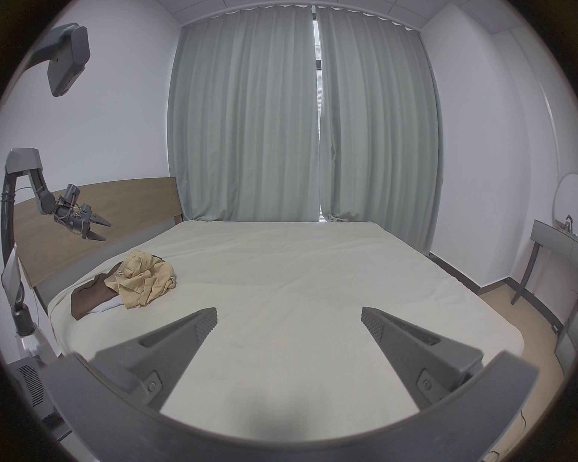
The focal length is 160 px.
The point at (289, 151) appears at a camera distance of one hundred twenty-seven centimetres.
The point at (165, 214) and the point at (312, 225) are one hundred thirty-seven centimetres apart.
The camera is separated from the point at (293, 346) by thirty-two centimetres.
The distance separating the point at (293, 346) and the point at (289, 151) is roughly one hundred thirty-seven centimetres.
